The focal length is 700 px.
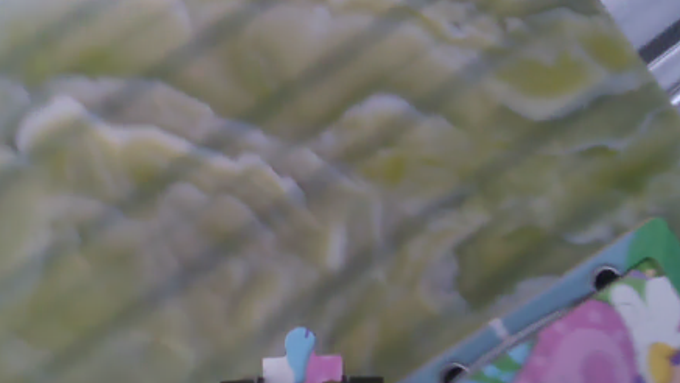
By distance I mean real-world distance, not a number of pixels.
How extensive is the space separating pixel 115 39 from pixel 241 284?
11.9 cm

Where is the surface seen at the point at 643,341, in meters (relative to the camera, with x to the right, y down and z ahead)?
(0.128, 0.064, 0.304)

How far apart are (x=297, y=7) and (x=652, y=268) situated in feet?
0.623

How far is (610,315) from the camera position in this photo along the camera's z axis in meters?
0.304

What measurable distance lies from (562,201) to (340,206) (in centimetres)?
9.7

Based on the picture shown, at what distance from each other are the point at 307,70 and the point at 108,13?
0.090 metres

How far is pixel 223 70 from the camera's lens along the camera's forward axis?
305 millimetres

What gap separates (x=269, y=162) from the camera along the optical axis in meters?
0.303

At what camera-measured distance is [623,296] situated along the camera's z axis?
305mm

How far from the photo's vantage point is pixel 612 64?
1.040ft

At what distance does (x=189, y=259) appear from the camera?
0.298 metres

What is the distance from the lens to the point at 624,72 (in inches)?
12.49

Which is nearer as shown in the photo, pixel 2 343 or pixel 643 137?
pixel 2 343

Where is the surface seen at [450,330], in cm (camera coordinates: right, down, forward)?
(4.7, 6.0, 30.3)

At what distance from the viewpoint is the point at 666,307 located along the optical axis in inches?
12.02

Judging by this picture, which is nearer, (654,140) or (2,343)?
(2,343)

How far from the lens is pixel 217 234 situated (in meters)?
0.299

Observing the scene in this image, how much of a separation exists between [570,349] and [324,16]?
0.178 meters

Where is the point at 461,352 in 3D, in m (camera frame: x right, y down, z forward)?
(0.051, 0.068, 0.299)

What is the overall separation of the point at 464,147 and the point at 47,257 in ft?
0.607
